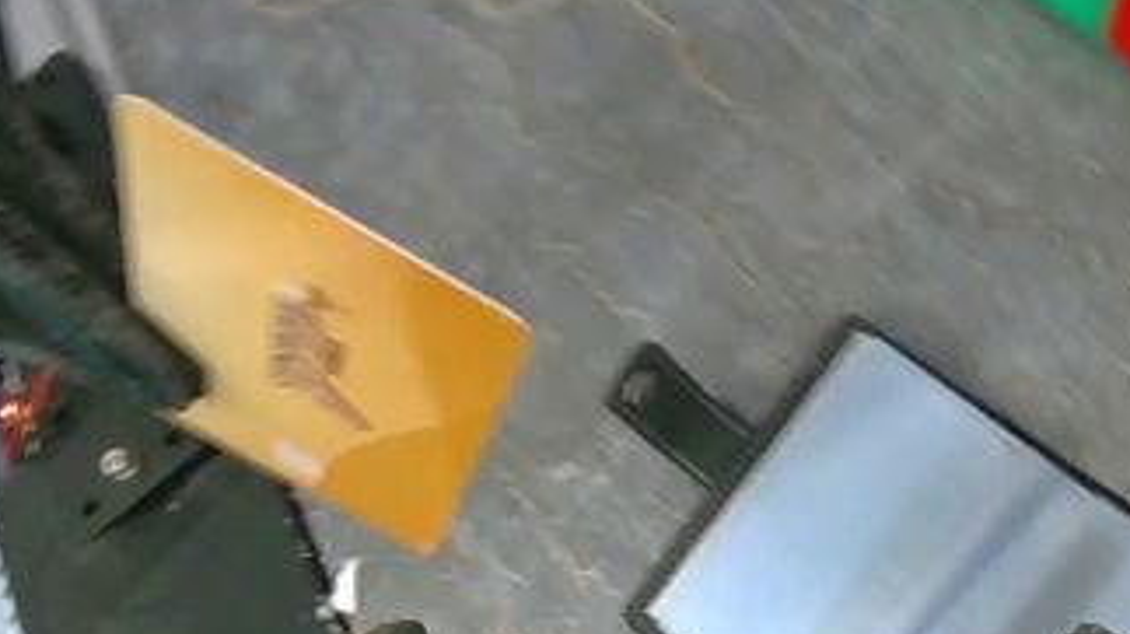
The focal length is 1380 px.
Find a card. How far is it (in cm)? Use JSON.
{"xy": [358, 366], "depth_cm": 18.3}
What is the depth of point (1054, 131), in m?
0.359
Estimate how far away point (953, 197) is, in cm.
36.7
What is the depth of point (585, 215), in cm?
41.6
